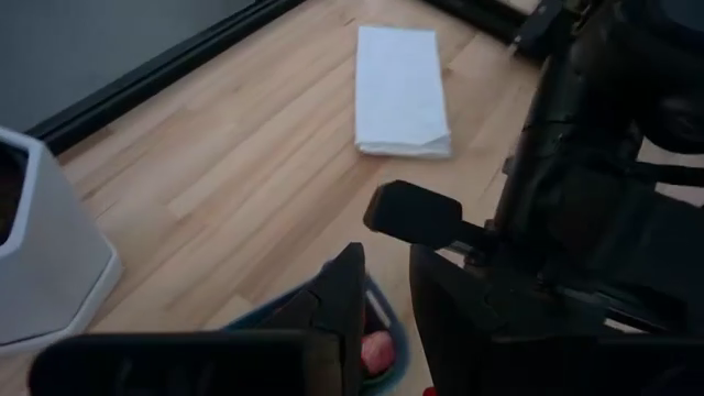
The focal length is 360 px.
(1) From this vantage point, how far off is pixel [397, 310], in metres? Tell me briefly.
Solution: Roughly 0.333 m from the viewpoint.
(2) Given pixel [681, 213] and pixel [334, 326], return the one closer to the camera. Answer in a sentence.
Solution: Pixel [334, 326] is nearer the lens.
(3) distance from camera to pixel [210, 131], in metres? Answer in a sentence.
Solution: It's about 0.412 m away.
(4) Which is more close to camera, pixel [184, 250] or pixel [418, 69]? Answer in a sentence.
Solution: It's pixel [184, 250].
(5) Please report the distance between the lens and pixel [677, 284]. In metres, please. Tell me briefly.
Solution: 0.120 m or so.
